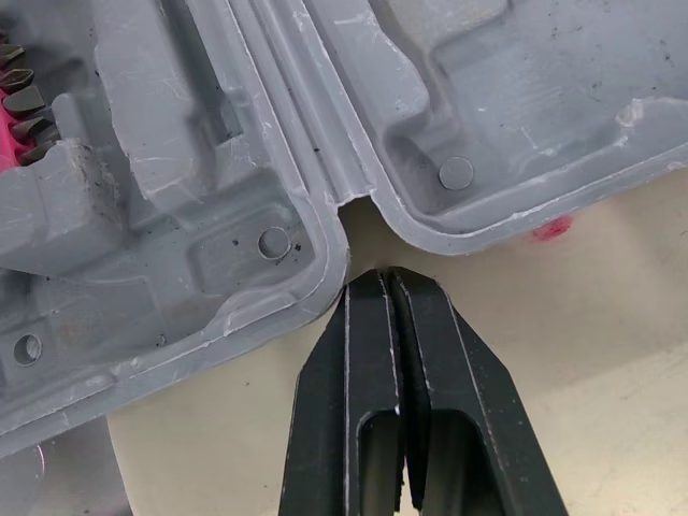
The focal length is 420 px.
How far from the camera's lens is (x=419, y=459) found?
0.203ft

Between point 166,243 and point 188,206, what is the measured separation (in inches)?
0.59

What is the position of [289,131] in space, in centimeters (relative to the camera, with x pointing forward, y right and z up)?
(8.6, -1.1, 2.6)

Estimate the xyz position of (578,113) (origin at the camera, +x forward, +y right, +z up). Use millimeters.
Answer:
(92, 52, 32)

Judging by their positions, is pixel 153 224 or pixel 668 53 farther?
pixel 153 224

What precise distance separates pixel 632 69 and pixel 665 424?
8.1 centimetres

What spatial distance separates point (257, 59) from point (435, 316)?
2.60 inches

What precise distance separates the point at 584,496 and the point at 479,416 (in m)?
0.07

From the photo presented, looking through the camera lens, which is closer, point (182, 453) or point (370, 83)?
point (370, 83)

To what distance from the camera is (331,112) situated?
3.39 inches

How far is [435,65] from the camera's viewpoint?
0.318ft

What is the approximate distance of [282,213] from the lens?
10.5 centimetres

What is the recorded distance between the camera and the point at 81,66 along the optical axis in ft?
0.39

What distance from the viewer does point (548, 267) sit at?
0.10 meters

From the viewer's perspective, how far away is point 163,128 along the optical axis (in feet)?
0.32

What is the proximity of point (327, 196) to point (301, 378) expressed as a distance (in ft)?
0.12

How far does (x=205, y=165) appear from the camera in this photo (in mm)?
98

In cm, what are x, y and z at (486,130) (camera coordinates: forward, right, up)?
(9.6, 3.3, 2.9)

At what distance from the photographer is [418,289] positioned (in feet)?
0.26

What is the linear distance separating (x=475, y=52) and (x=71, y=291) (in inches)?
4.75
